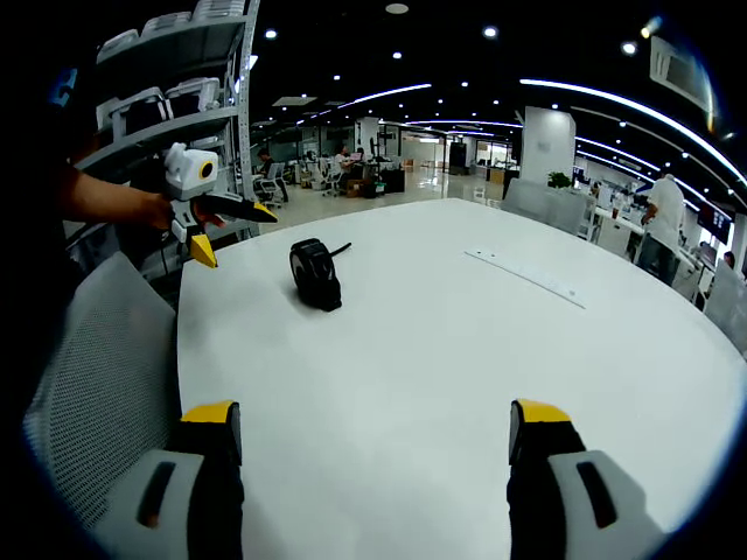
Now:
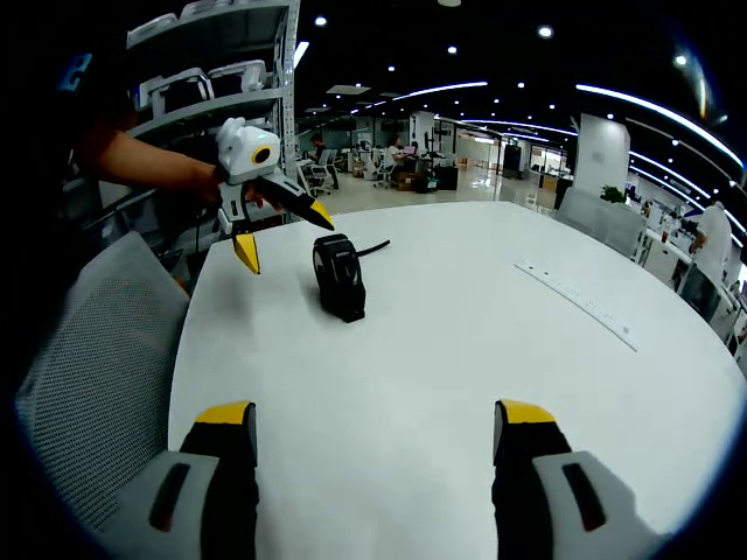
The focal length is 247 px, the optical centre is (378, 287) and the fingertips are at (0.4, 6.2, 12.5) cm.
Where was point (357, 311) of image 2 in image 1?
[336, 301]
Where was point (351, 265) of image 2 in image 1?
[327, 263]
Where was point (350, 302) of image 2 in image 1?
[328, 295]
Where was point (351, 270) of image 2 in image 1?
[327, 266]
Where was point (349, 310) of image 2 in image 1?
[328, 301]
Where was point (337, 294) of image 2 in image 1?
[317, 289]
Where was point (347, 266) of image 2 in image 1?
[324, 263]
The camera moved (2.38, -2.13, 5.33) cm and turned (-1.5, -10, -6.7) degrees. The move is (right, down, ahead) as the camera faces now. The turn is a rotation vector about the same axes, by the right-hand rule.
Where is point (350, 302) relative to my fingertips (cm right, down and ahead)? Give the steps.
Same point in image 1: (328, 295)
Lens distortion: small
Without the rotation = (328, 295) rotated by (1.5, 10, 6.7) degrees = (371, 285)
Parallax in x = 371 − 350 = 21 px
Pixels from centre = 371 − 378 = -7 px
Depth = (focal length × move right − pixels from centre × move ahead) / parallax = (247 × 2.38 − (-7) × 5.33) / 21 = (587.86 − (-37.31)) / 21 = 625.17 / 21 = 29.8 cm
Right of the camera = (x − centre x) × depth / focal length = (350 − 378) × 29.8 / 247 = -3.4 cm
Down from the camera = (y − centre y) × depth / focal length = (302 − 287) × 29.8 / 247 = 1.8 cm
From the fingertips = (right, down, depth) − fingertips = (-3.4, 1.8, 29.8) − (0.4, 6.2, 12.5) = (-3.8, -4.4, 17.3) cm
Would closing now pinch that exact spot? no
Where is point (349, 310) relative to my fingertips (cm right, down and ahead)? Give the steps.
Same point in image 1: (328, 301)
Lens distortion: small
Without the rotation = (328, 301) rotated by (1.5, 10, 6.7) degrees = (371, 291)
Parallax in x = 371 − 349 = 22 px
Pixels from centre = 371 − 378 = -7 px
Depth = (focal length × move right − pixels from centre × move ahead) / parallax = (247 × 2.38 − (-7) × 5.33) / 22 = (587.86 − (-37.31)) / 22 = 625.17 / 22 = 28.4 cm
Right of the camera = (x − centre x) × depth / focal length = (349 − 378) × 28.4 / 247 = -3.3 cm
Down from the camera = (y − centre y) × depth / focal length = (310 − 287) × 28.4 / 247 = 2.6 cm
From the fingertips = (right, down, depth) − fingertips = (-3.3, 2.6, 28.4) − (0.4, 6.2, 12.5) = (-3.7, -3.6, 15.9) cm
Would closing now pinch that exact spot? no
